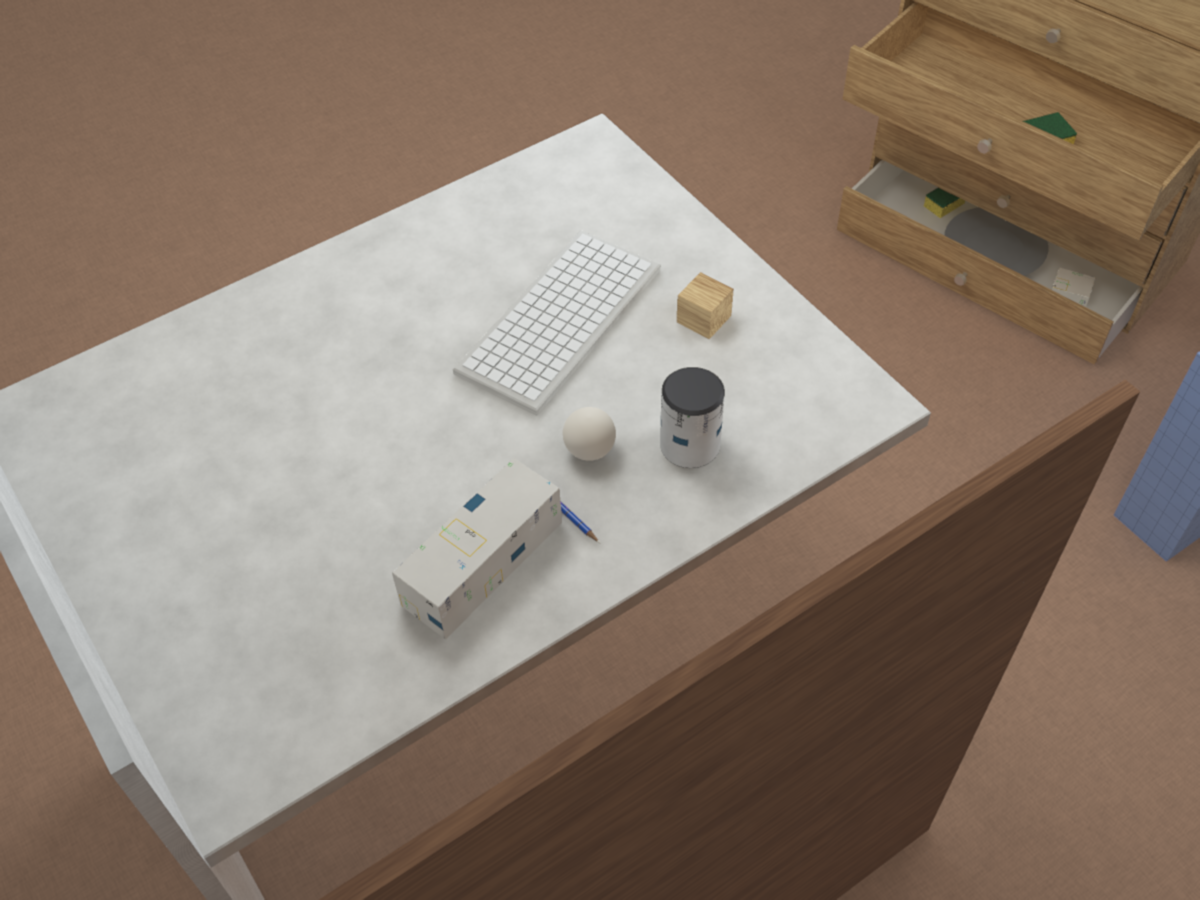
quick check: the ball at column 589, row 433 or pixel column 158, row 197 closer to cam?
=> the ball at column 589, row 433
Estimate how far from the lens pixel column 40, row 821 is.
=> 231 cm
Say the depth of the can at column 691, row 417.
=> 152 cm
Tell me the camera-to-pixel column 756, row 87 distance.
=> 351 cm
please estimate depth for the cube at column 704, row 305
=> 169 cm
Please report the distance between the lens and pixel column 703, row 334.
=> 173 cm
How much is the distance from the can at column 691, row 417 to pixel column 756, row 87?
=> 222 cm
